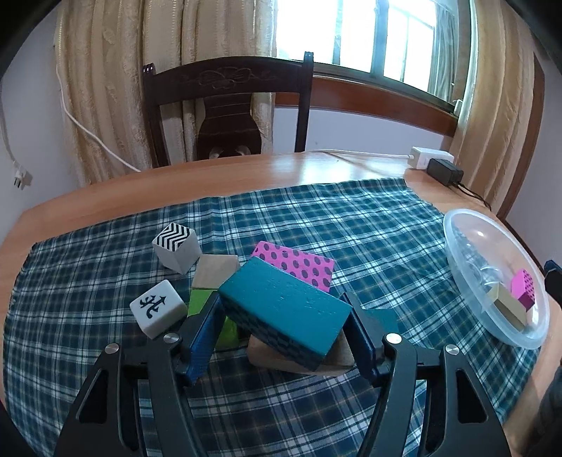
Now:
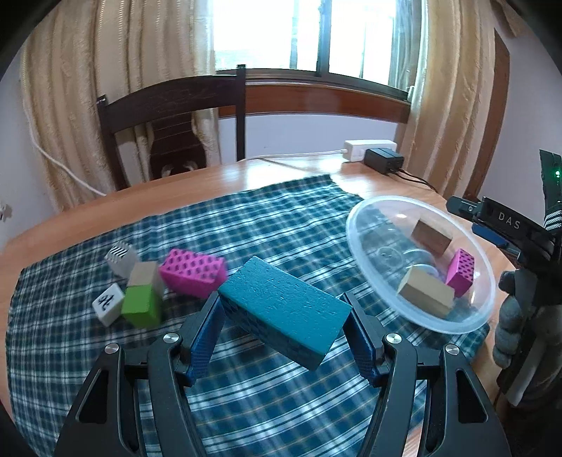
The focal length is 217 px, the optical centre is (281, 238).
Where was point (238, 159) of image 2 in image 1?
[296, 150]
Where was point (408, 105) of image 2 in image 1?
[455, 118]
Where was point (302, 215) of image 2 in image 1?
[390, 219]
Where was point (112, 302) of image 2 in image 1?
[163, 307]
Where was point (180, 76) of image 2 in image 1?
[240, 54]
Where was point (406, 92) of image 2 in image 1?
[452, 105]
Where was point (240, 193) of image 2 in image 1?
[319, 185]
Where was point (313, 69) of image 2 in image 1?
[367, 69]
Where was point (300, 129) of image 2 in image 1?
[353, 130]
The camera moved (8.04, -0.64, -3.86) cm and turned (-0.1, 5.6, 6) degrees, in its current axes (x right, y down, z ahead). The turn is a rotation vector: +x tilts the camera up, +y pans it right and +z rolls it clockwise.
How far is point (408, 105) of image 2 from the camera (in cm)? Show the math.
Match in image 1: (455, 118)
Lens distortion: too large to triangulate
Depth by eye ≈ 77.9 cm
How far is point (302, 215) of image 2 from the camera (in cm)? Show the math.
Match in image 1: (390, 219)
Lens distortion: too large to triangulate
Depth by eye ≈ 30.1 cm
